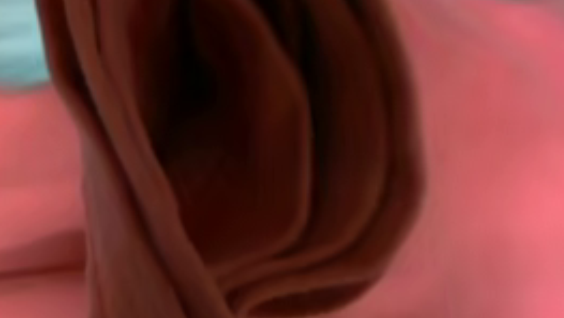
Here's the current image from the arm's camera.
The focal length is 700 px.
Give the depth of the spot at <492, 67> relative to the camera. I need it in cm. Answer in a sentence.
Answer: The depth of the spot at <492, 67> is 18.7cm.
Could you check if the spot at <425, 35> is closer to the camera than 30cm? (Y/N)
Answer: Y
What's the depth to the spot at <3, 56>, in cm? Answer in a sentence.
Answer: The estimated depth of the spot at <3, 56> from the camera is 17.4cm.
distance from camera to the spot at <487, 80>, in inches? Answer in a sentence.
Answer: Seen from the camera, the spot at <487, 80> lies at a depth of 7.3in.
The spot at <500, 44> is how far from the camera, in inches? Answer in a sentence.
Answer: The spot at <500, 44> is at a depth of 7.4in.
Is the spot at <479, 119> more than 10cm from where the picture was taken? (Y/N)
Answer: Y
